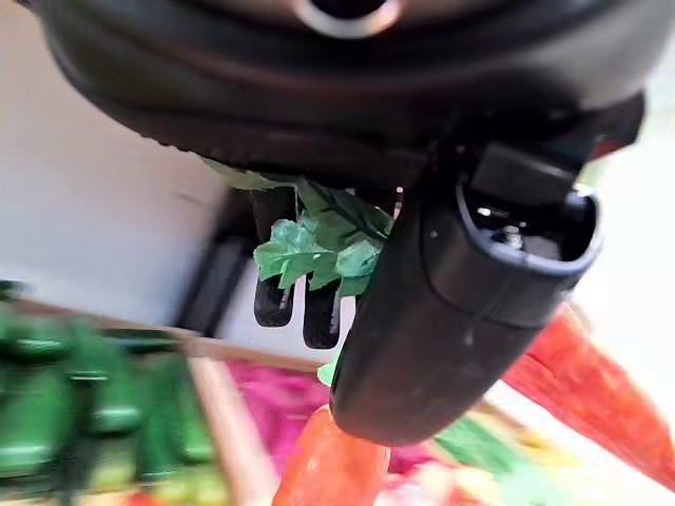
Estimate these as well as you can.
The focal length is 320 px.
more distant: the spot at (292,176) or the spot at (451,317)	the spot at (292,176)
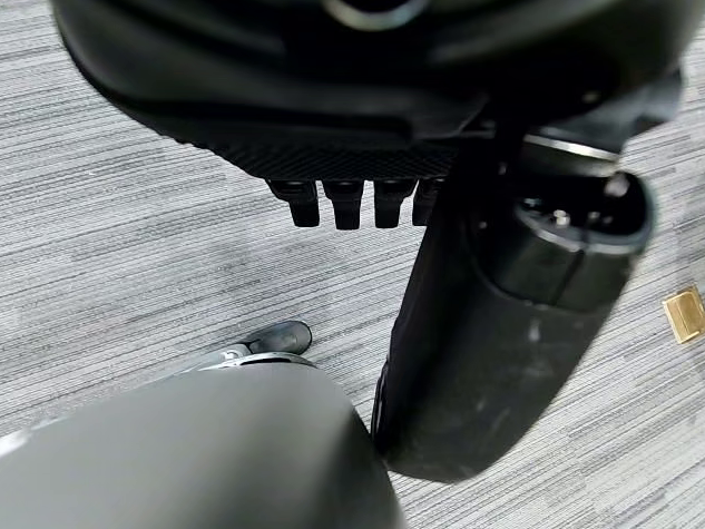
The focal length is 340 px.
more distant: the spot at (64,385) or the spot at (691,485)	the spot at (691,485)
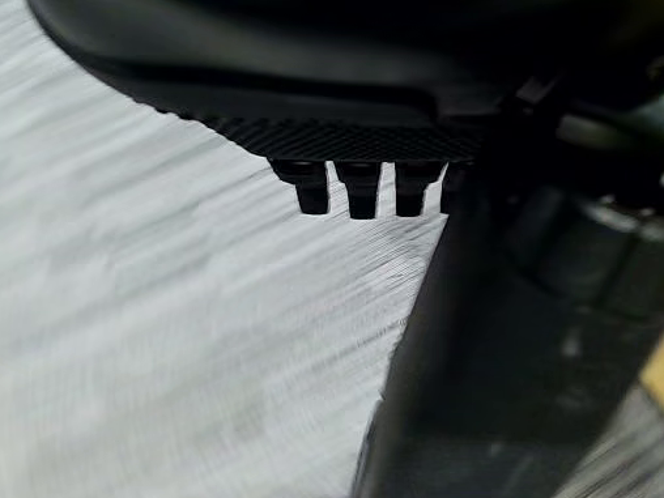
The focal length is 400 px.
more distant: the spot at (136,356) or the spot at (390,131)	the spot at (136,356)
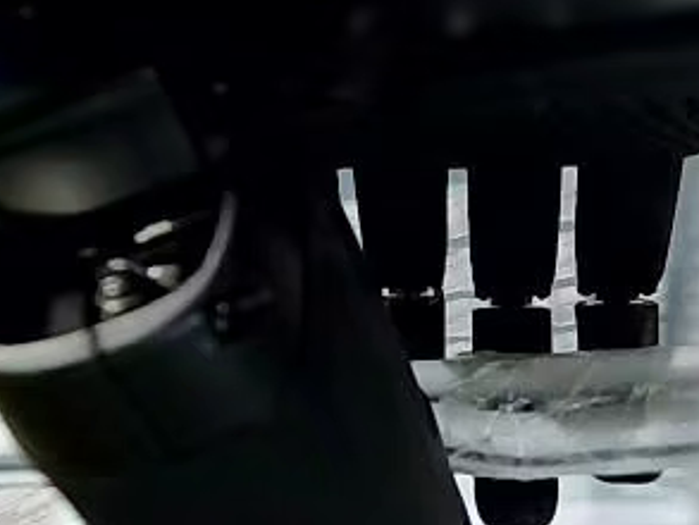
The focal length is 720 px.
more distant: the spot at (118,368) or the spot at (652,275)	the spot at (652,275)
